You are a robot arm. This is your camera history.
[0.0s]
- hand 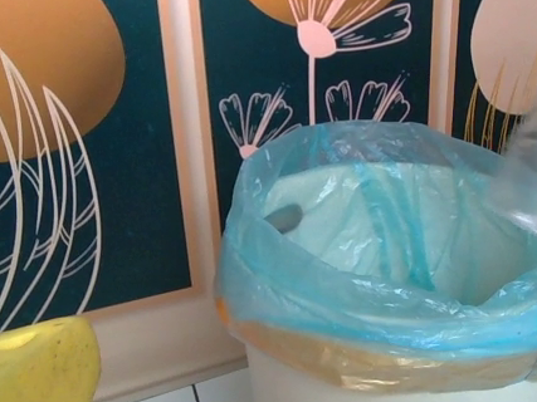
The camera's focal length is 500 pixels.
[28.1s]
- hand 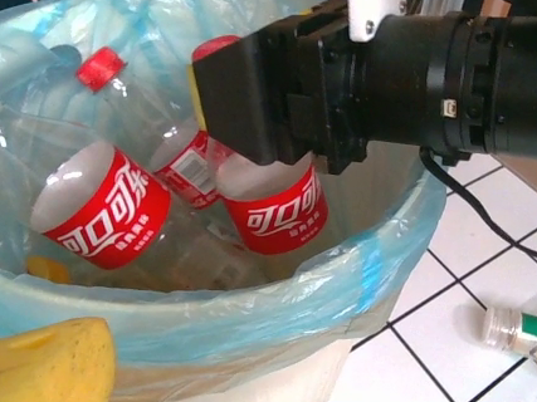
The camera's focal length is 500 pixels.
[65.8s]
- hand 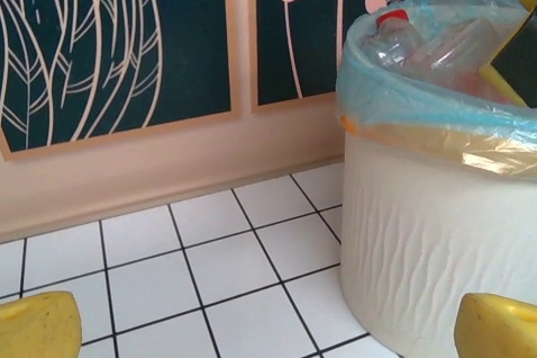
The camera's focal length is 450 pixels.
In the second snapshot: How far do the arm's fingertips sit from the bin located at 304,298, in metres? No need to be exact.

0.10 m

